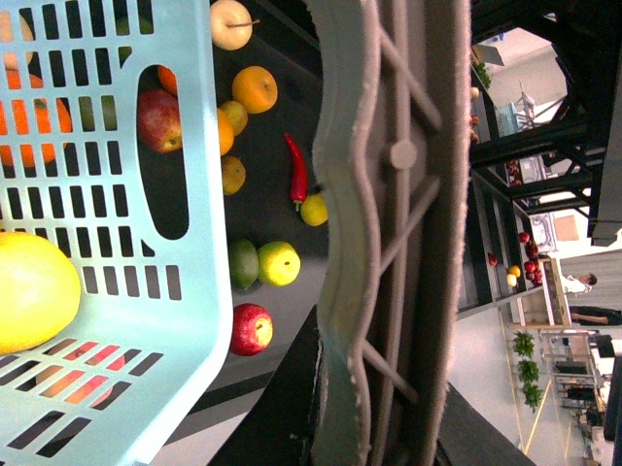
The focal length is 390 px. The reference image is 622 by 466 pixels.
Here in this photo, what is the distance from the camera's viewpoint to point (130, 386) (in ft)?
0.67

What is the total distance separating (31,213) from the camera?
240 mm

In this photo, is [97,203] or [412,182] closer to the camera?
[412,182]

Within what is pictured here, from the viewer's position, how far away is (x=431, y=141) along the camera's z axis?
0.07 m

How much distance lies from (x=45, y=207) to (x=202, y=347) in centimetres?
13.2

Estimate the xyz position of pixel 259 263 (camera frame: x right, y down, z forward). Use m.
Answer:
(-0.082, 0.042, 0.627)

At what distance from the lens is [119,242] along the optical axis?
250 mm

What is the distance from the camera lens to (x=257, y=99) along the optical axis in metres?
0.68

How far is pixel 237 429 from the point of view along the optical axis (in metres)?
0.06

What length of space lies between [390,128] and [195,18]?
7.53 inches

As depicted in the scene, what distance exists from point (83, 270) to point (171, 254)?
0.212ft

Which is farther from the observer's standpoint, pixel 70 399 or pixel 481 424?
pixel 70 399

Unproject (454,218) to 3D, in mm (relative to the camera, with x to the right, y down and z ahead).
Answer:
(24, -3, 65)

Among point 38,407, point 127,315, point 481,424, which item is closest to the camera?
point 481,424

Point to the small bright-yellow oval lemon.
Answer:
[28,291]

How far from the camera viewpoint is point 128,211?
25.6cm

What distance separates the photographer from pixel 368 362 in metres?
0.07

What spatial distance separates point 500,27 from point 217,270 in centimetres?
97.9
